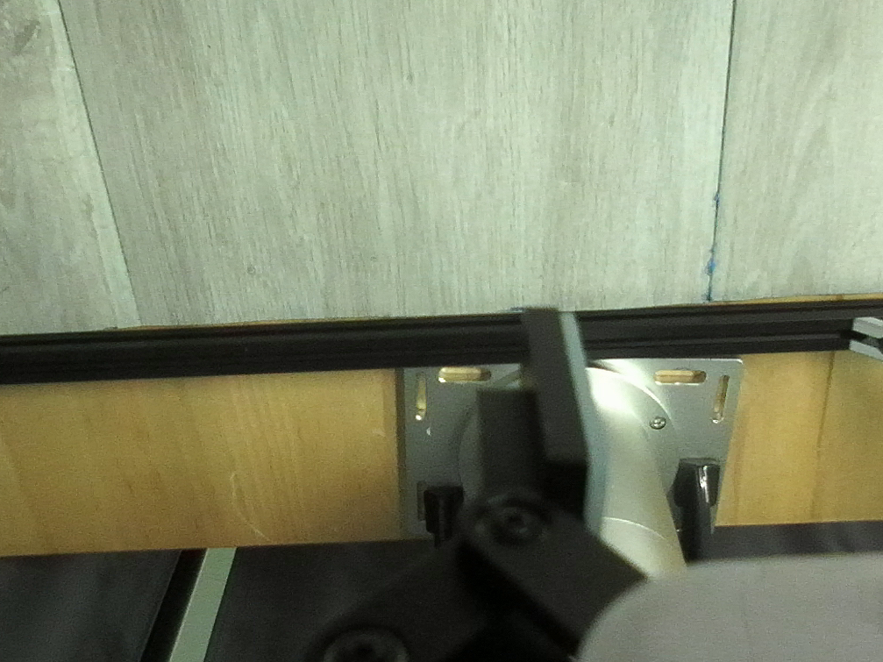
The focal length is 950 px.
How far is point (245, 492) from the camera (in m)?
0.58
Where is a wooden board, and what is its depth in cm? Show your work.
Pixel: (401, 63)
Endpoints: (88, 101), (722, 101)
Size in pixels = 722 − 88 = 634 px
Physical size ≈ 30.4 cm
Depth = focal length × physical size ÷ size in pixels = 950 × 30.4 ÷ 634 = 45.6 cm
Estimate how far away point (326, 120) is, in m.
0.46
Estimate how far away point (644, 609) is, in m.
0.08
